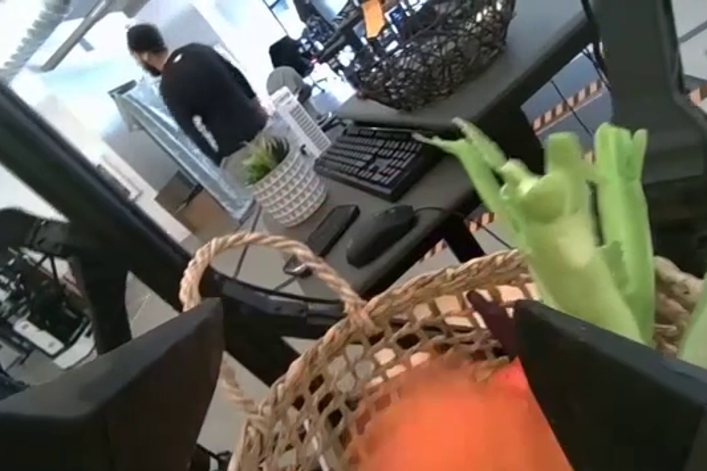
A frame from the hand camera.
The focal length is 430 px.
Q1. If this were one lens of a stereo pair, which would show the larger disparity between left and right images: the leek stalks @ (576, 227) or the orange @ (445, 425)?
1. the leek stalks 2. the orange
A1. 1. the leek stalks

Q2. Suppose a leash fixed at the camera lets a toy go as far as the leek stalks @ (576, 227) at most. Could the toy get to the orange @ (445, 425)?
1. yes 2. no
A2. 2. no

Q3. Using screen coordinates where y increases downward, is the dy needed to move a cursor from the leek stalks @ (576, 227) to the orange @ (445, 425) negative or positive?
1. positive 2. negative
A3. 1. positive

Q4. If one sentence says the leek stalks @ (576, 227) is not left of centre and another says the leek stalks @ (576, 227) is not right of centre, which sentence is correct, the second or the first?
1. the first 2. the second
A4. 1. the first

